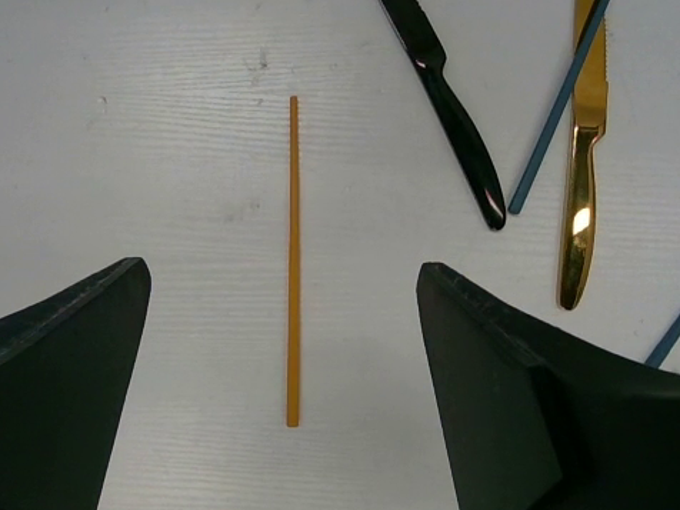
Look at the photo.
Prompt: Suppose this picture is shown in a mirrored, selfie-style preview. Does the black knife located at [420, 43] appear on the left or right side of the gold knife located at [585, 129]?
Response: Right.

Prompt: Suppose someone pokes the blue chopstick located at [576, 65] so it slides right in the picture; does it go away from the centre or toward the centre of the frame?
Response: Away from the centre.

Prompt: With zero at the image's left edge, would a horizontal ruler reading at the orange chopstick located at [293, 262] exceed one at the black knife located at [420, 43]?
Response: No.

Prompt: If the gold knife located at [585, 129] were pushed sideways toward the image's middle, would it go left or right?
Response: Left.

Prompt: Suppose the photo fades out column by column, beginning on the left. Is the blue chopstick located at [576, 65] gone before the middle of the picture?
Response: No.

